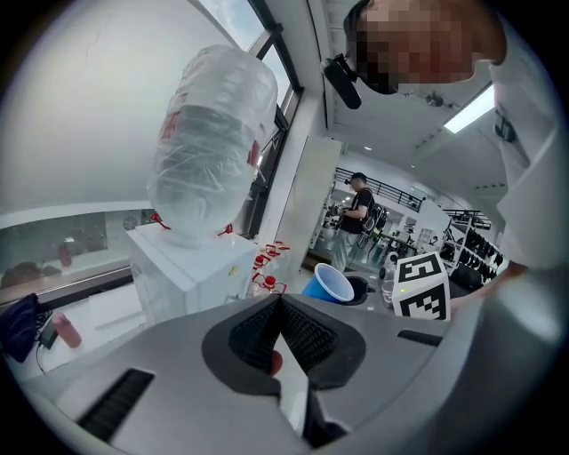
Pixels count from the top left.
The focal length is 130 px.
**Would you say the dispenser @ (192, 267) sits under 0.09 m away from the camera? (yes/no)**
no

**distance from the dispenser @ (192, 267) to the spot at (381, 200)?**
About 8.41 m apart.

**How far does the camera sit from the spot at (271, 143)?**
I'd say 1.50 m.

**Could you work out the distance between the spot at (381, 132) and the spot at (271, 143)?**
About 2.25 m apart.

